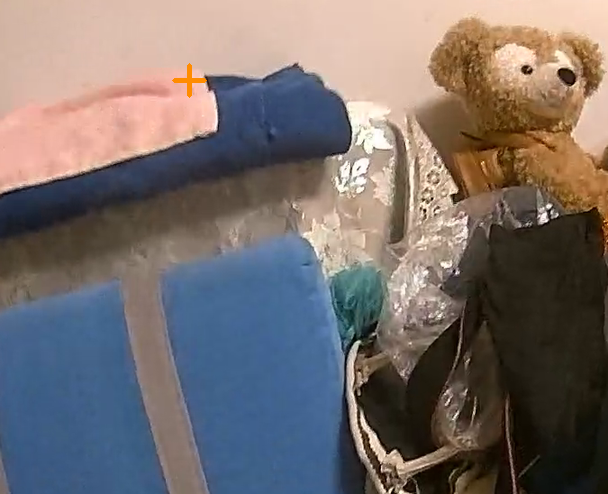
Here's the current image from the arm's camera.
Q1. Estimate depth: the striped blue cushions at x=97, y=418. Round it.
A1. 68 cm

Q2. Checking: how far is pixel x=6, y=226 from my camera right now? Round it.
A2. 72 cm

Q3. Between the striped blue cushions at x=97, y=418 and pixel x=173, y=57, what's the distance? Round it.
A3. 55 cm

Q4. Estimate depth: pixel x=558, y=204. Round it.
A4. 78 cm

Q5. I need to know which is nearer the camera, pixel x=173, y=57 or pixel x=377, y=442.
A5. Pixel x=377, y=442

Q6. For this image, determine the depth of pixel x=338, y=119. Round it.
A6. 77 cm

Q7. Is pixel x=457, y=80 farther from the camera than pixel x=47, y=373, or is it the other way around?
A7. Pixel x=457, y=80

